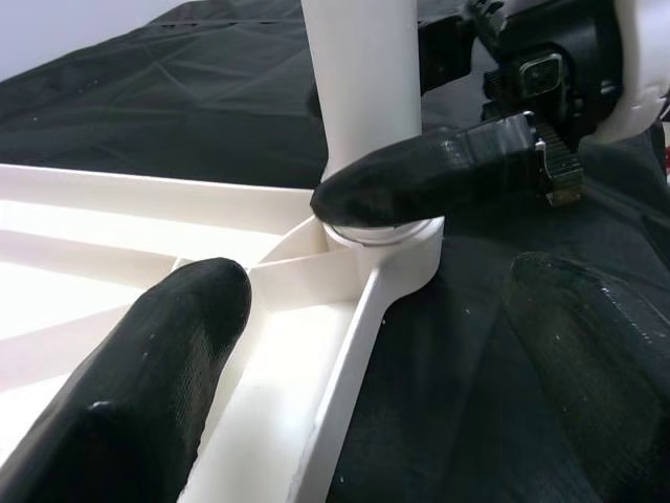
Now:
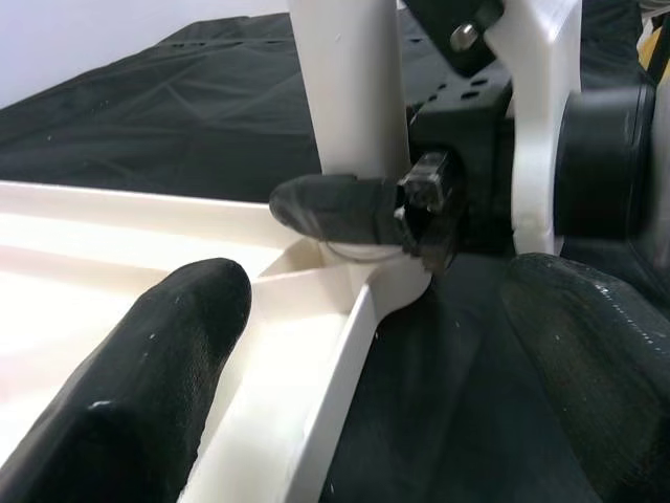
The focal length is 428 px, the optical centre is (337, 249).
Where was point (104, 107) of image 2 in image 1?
[93, 87]
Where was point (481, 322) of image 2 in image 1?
[491, 308]
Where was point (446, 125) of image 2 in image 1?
moved
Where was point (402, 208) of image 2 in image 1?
moved
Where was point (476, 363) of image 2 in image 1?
[488, 350]
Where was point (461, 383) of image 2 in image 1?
[473, 370]
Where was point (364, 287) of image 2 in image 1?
[374, 272]
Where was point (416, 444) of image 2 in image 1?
[428, 434]
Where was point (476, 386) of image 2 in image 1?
[489, 374]
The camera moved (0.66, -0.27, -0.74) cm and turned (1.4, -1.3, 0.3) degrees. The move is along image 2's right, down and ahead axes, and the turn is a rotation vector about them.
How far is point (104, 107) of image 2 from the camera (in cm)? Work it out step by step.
Match in image 1: (93, 87)
Lens distortion: small
With the camera's turn undone = (93, 87) rotated by (-1.4, 1.3, -0.3) degrees = (107, 102)
Parallax in y = 102 − 107 = -5 px, too small to triangulate
Depth by eye ≈ 42.7 cm
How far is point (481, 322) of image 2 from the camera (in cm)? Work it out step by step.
Match in image 1: (491, 308)
Lens distortion: small
With the camera's turn undone = (491, 308) rotated by (-1.4, 1.3, -0.3) degrees = (503, 318)
Parallax in x = 503 − 481 = 22 px
Pixels from centre = 503 − 337 = 166 px
Depth = (focal length × move right − pixels from centre × move ahead) / parallax = (428 × 0.66 − 166 × (-0.74)) / 22 = (282.48 − (-122.84)) / 22 = 405.32 / 22 = 18.4 cm
